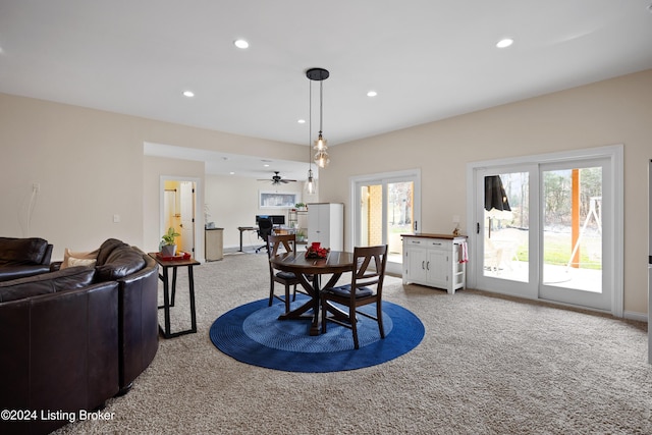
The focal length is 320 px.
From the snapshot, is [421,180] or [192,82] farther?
[421,180]

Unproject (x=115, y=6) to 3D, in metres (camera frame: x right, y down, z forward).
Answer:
(-1.59, -1.59, 2.39)

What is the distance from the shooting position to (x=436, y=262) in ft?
16.0

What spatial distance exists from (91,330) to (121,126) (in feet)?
13.6

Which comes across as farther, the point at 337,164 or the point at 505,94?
the point at 337,164

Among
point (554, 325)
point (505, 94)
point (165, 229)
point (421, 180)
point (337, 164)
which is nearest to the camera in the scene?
point (554, 325)

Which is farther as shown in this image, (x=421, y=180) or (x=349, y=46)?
(x=421, y=180)

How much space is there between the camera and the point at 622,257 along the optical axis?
3633 mm

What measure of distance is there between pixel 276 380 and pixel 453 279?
3281mm

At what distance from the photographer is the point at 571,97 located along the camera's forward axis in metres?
3.95

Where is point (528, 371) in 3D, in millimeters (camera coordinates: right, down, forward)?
(1550, 1179, 2434)

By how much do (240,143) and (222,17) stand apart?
391cm

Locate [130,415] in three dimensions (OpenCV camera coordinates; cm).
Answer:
(-117, 119, 191)

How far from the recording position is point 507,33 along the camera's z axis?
275cm

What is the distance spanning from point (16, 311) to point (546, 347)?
3806mm

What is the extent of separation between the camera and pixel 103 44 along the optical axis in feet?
9.62

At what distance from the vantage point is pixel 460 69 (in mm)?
3451

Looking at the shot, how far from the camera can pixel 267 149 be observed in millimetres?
6695

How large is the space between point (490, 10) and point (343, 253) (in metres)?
2.65

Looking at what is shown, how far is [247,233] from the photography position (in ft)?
37.0

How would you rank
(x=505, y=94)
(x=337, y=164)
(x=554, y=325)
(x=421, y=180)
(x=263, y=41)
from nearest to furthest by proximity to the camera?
(x=263, y=41) < (x=554, y=325) < (x=505, y=94) < (x=421, y=180) < (x=337, y=164)

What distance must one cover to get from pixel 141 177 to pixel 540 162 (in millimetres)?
5948

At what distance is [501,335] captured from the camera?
10.2ft
